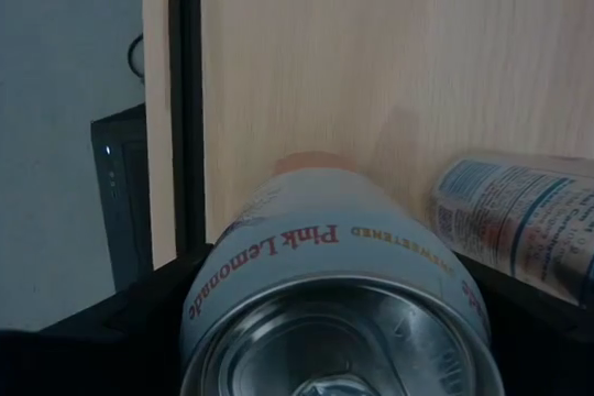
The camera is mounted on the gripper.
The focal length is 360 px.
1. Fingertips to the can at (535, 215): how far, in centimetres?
6.9
